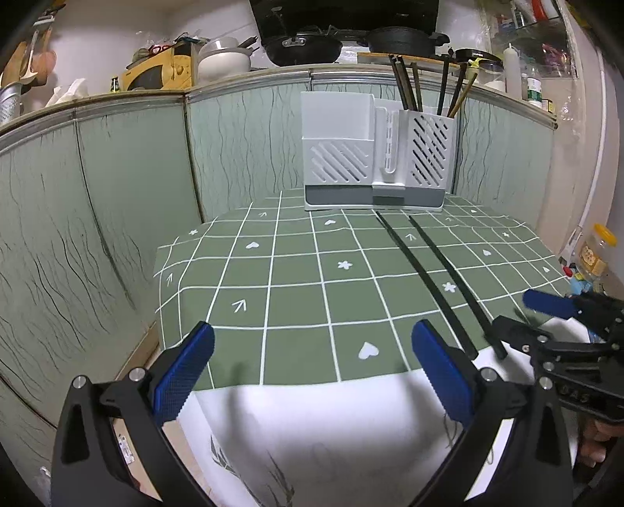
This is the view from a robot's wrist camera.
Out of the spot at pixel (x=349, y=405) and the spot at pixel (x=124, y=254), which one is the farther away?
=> the spot at pixel (x=124, y=254)
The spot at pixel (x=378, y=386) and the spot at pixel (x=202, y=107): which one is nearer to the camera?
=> the spot at pixel (x=378, y=386)
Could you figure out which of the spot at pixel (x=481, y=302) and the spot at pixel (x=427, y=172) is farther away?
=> the spot at pixel (x=427, y=172)
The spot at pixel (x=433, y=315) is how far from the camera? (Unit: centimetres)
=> 17.8 centimetres
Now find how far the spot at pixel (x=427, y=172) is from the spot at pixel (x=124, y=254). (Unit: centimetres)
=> 72.4 centimetres
